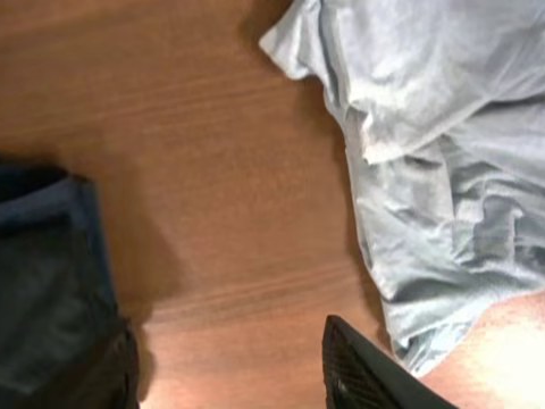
the cloth at <475, 200> forward separation from the gripper tips along the gripper's axis: 193 mm
the cloth at <475, 200> L/R of the gripper: right
